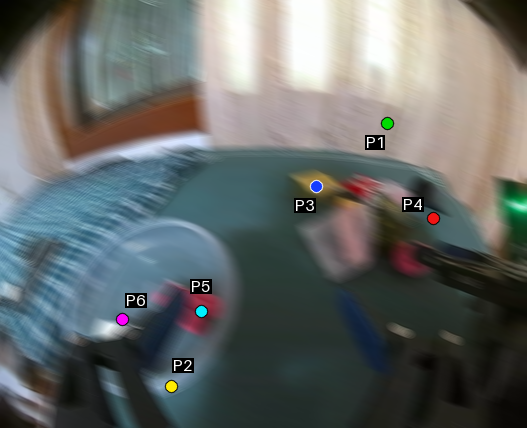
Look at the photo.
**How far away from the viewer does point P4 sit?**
The camera is 297 mm from point P4.

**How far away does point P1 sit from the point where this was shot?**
Somewhere near 426 mm.

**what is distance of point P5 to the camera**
Its depth is about 169 mm.

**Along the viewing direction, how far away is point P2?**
Maybe 108 mm.

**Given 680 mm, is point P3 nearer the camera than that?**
Yes.

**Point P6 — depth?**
174 mm from the camera.

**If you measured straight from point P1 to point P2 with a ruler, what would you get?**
About 667 mm, straight-line.

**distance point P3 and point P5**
Best guess: 245 mm.

